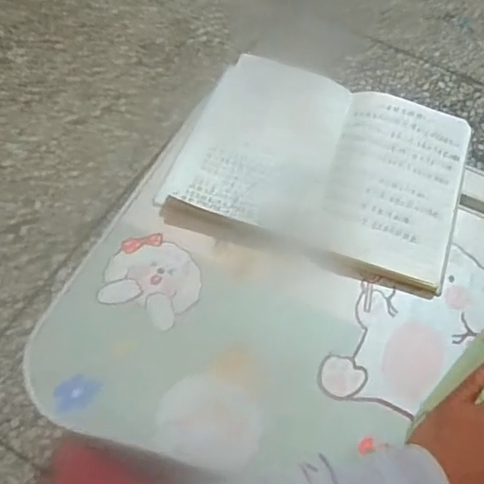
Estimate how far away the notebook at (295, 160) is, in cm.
53.8
